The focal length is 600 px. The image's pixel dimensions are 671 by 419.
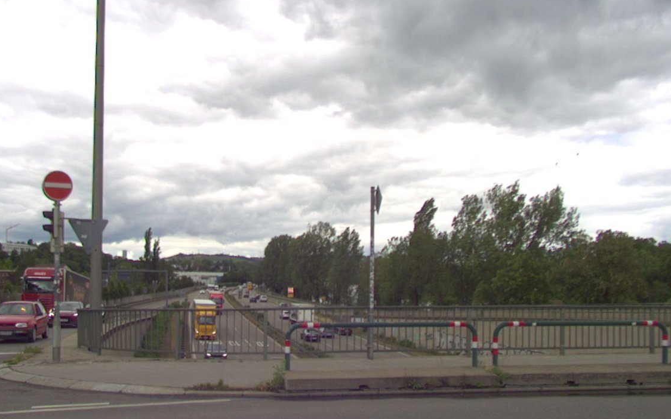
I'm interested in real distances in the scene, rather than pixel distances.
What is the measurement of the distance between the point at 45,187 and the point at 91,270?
4.13 m

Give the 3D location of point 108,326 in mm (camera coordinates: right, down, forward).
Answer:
(-4897, 2455, 12189)

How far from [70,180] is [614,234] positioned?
185 ft

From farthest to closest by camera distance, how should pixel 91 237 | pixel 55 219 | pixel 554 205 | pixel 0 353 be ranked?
pixel 554 205, pixel 0 353, pixel 91 237, pixel 55 219

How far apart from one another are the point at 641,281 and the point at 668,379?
5197 cm

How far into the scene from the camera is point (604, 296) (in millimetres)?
56204

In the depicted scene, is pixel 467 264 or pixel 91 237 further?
pixel 467 264

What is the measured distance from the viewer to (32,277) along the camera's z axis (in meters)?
38.7

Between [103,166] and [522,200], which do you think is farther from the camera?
[522,200]

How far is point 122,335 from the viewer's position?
39.5 feet

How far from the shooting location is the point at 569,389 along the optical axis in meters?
9.41

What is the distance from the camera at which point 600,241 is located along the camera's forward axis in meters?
58.3

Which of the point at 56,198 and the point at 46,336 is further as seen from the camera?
the point at 46,336

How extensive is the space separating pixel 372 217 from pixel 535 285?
199ft

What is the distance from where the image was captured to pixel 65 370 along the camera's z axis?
394 inches

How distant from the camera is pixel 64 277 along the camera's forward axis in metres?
41.0

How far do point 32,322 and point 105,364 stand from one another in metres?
10.1

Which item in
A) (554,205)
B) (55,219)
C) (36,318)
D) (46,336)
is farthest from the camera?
(554,205)

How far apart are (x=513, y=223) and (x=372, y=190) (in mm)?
68645

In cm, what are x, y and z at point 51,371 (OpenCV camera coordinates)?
(-510, 282, 989)

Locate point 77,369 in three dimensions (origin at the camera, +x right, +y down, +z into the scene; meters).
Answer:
(-4.77, 2.86, 10.27)

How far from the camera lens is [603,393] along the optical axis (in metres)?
9.63

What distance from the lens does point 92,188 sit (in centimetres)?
1530
